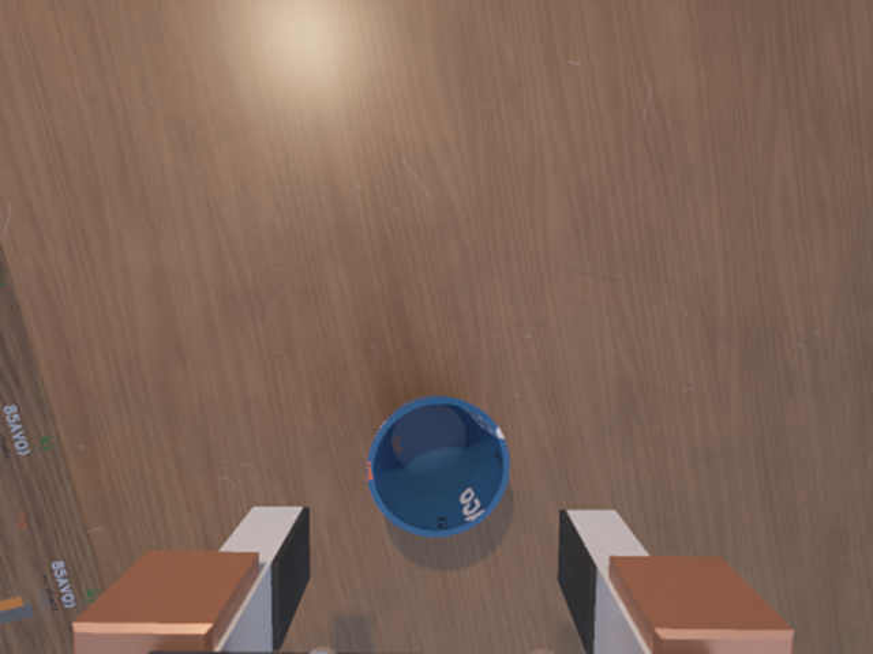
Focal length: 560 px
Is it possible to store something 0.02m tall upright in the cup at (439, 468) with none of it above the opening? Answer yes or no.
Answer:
yes
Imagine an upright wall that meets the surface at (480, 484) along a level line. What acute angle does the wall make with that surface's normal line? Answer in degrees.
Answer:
78 degrees
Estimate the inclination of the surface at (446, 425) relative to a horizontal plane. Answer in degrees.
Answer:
0 degrees
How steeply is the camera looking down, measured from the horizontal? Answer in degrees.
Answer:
81 degrees
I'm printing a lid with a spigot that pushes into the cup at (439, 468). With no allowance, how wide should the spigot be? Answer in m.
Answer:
0.05m
